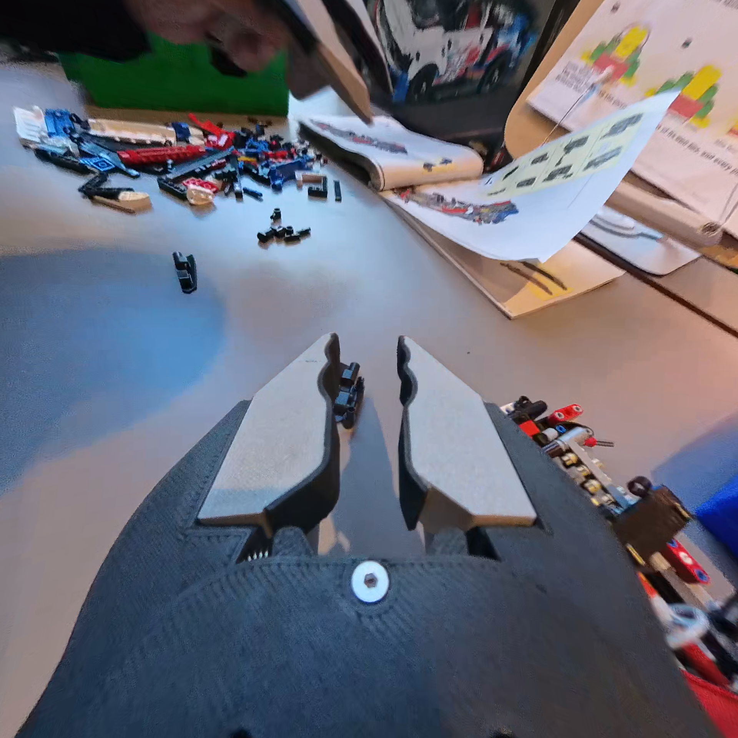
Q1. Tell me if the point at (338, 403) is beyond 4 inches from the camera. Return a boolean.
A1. true

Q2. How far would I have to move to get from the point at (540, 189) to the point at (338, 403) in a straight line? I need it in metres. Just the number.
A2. 0.329

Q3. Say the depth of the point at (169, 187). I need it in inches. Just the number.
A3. 12.5

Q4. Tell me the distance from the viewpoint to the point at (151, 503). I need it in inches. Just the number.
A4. 2.6

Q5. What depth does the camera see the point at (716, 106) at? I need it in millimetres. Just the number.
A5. 303

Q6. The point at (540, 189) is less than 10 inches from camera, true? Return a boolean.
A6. false

